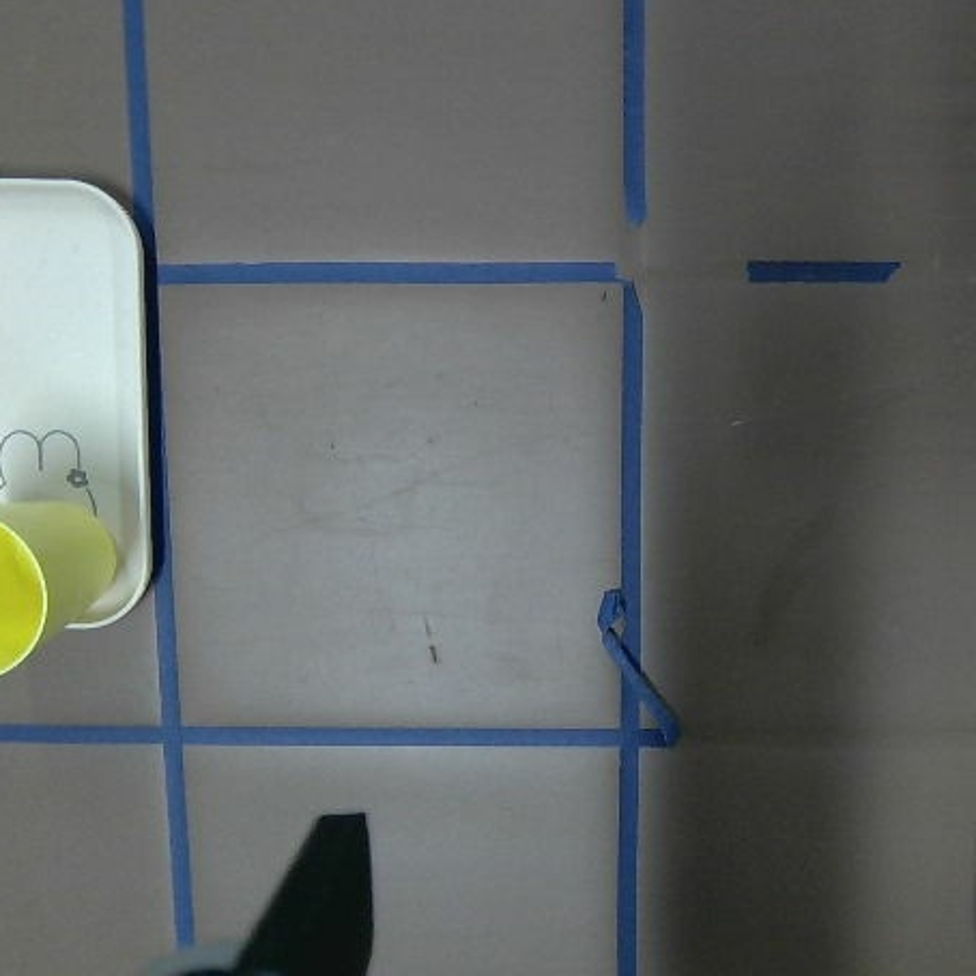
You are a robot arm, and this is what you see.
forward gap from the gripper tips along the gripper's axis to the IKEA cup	32.0 cm
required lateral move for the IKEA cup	left
